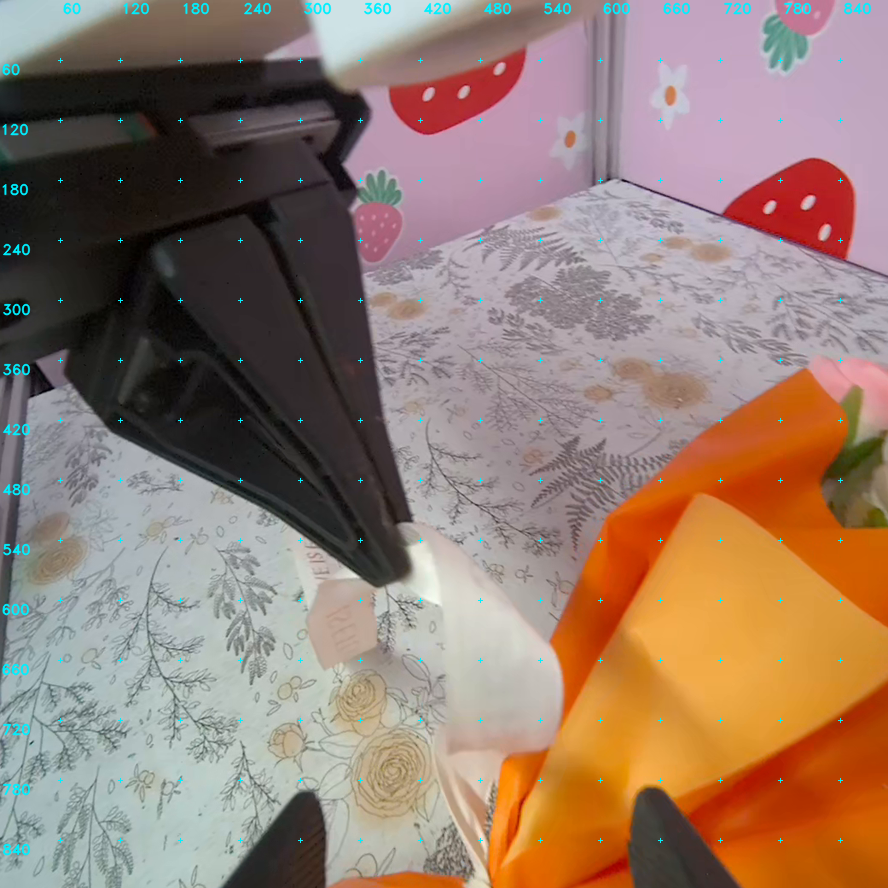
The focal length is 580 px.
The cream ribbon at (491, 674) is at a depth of 125 mm.
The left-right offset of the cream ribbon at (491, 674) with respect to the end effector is 5 mm to the right.
